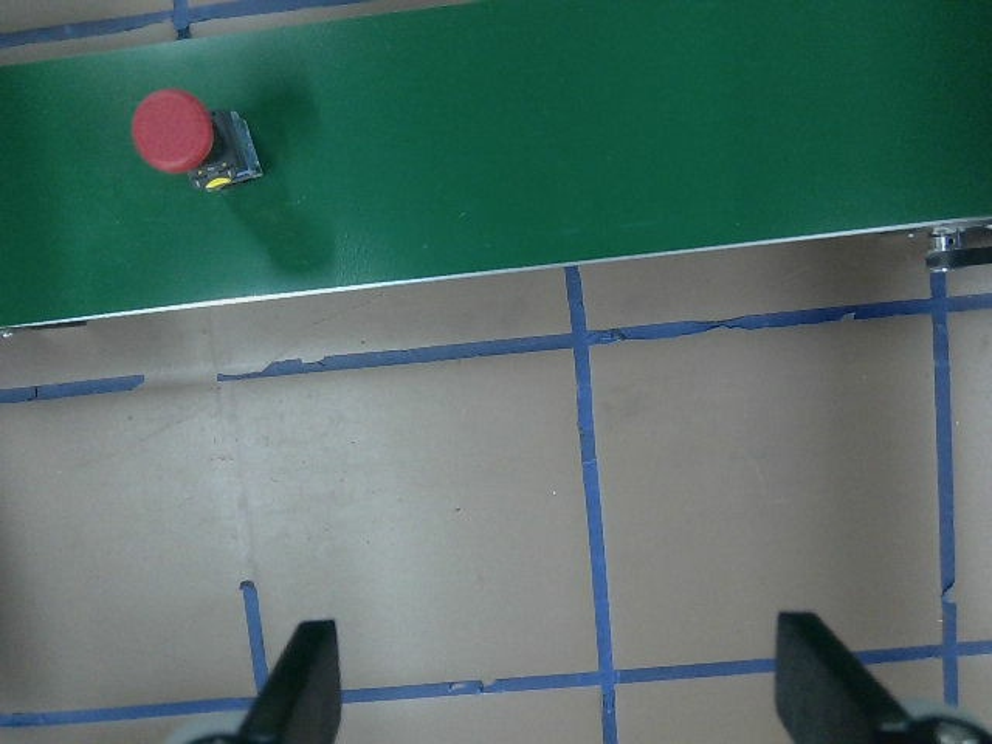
Q: lateral offset of the red button from the end effector's fingertips.
A. left 18 cm
B. right 18 cm
A
distance camera the red button
A. 21 cm
B. 36 cm
B
In this camera frame, is the red button above or below where the gripper is pointing, i.e. should it move up or down?
A. down
B. up
B
